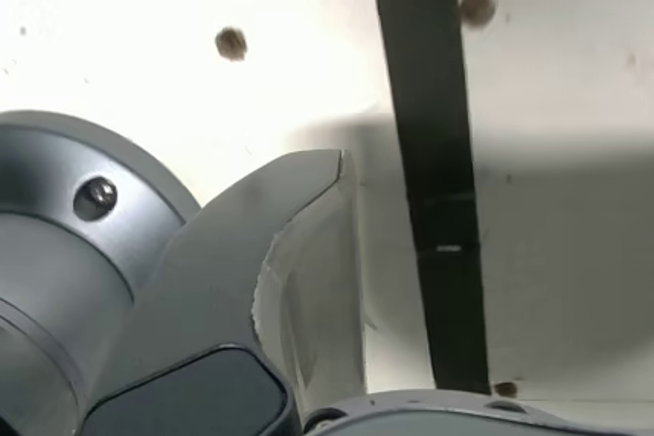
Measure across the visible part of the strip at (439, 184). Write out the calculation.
Real size ≈ 2.0 cm
Edges: (405, 187), (474, 181)
Size in the image = √((474 - 405)² + (187 - 181)²) = 69 px
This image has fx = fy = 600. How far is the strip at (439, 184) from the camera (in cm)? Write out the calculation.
Distance from the camera = focal length · real size / size in the image = 600 · 2.0 / 69 = 17.4 cm
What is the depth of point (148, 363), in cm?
7.4
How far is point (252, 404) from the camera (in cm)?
6.7
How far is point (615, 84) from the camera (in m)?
0.149
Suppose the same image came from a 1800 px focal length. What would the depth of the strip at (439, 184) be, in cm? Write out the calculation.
Distance from the camera = focal length · real size / size in the image = 1800 · 2.0 / 69 = 52.2 cm
